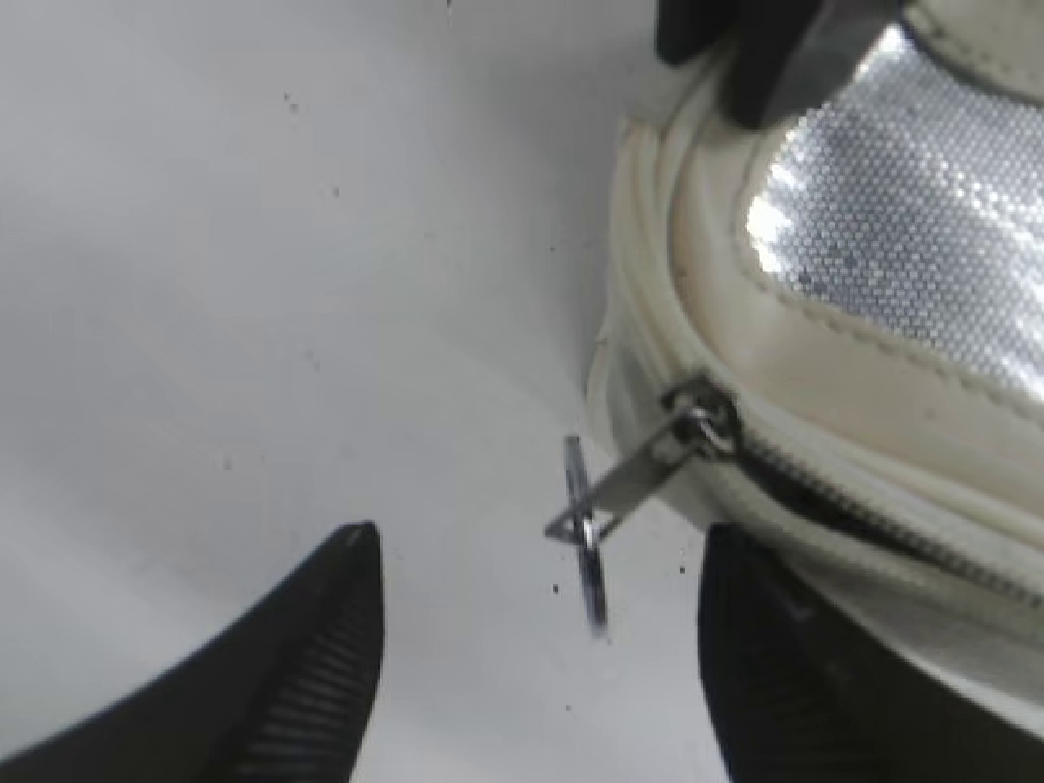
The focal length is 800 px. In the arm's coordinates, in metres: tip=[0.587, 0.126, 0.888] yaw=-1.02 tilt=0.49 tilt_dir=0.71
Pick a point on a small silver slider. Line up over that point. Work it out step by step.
Small silver slider: pixel (702, 421)
Going straight down, the gripper lands at: (565, 532)
Error right in the image ≈ 0.022 m
Error up in the image ≈ 0.026 m
Image right, in the arm's axes = (cos(yaw), sin(yaw)) = (cos(-1.02), sin(-1.02)) = (0.523, -0.852)
Image up, in the arm's axes = (-sin(yaw), cos(yaw)) = (0.852, 0.523)
Move = error right × image right + error up × image up = 0.022 × (0.523, -0.852) + 0.026 × (0.852, 0.523) = (0.034, -0.005) m
New position = tip + move = (0.587, 0.126) + (0.034, -0.005) = (0.621, 0.121) m
Length of the move = √(0.034² + (-0.005)²) = 0.034 m
Lined up to begin with (within 0.02 m)? 0.034 ≥ 0.02, so no
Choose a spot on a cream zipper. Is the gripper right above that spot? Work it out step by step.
Cream zipper: pixel (881, 508)
Going straight down, the gripper lands at: (565, 532)
Error right in the image ≈ 0.042 m
Error up in the image ≈ 0.015 m
Image right, in the arm's axes = (cos(yaw), sin(yaw)) = (cos(-1.02), sin(-1.02)) = (0.523, -0.852)
Image up, in the arm's axes = (-sin(yaw), cos(yaw)) = (0.852, 0.523)
Move = error right × image right + error up × image up = 0.042 × (0.523, -0.852) + 0.015 × (0.852, 0.523) = (0.035, -0.028) m
New position = tip + move = (0.587, 0.126) + (0.035, -0.028) = (0.622, 0.098) m
Length of the move = √(0.035² + (-0.028)²) = 0.045 m
Lined up (within 0.02 m)? 0.045 ≥ 0.02, so no
